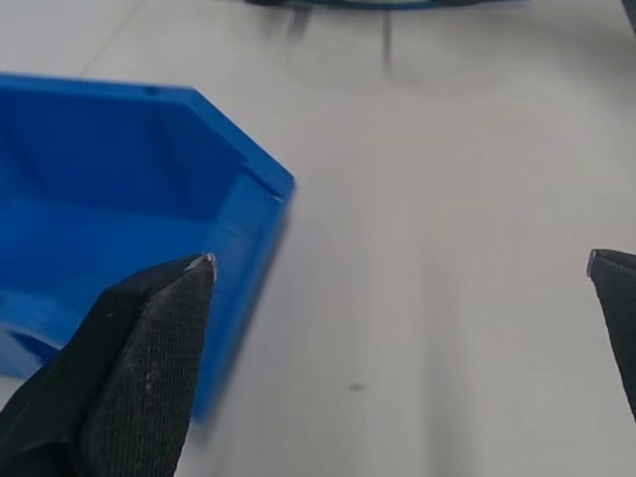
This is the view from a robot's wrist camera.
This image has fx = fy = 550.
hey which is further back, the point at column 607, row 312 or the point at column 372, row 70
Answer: the point at column 372, row 70
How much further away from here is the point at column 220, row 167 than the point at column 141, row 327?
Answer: around 17.9 centimetres
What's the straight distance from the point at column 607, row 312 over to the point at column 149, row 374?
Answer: around 7.6 centimetres
